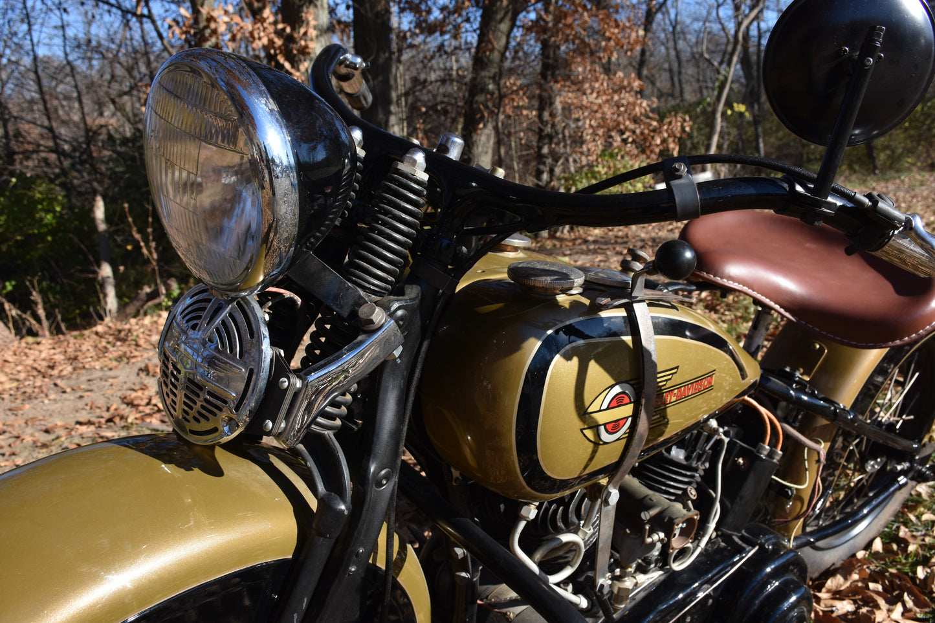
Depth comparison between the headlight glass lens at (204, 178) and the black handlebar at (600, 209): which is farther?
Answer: the black handlebar
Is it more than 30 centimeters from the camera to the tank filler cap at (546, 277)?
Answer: yep
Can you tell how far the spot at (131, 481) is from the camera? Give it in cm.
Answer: approx. 69.9 centimeters
